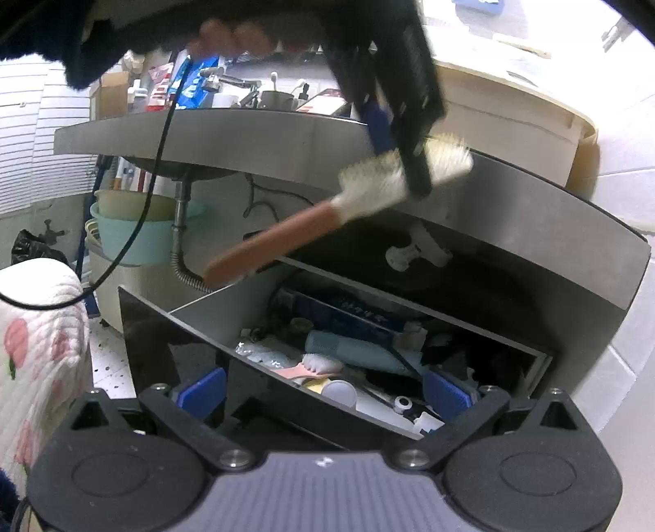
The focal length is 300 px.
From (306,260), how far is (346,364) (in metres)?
0.154

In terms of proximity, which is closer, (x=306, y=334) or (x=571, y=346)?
(x=571, y=346)

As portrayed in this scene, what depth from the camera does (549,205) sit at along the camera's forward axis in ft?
0.645

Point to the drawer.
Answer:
(327, 401)

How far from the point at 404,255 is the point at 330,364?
179 millimetres

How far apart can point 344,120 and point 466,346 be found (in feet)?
1.048

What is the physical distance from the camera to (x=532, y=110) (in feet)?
1.018

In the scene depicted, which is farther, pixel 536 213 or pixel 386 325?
pixel 386 325

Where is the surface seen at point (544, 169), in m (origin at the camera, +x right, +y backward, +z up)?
(0.332, -0.349, 0.200)

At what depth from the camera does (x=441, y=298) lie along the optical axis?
0.390 meters

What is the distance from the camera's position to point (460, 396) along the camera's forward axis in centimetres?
9.4

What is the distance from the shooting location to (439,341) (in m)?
0.416

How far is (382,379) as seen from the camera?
16.07 inches

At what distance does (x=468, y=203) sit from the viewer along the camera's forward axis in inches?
8.93

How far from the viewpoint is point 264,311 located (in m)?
0.483

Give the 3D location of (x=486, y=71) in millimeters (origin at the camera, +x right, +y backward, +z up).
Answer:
(233, -306, 332)

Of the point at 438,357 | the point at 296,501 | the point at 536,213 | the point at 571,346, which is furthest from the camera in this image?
the point at 438,357

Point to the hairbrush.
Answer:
[339,204]

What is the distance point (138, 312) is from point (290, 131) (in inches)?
8.59
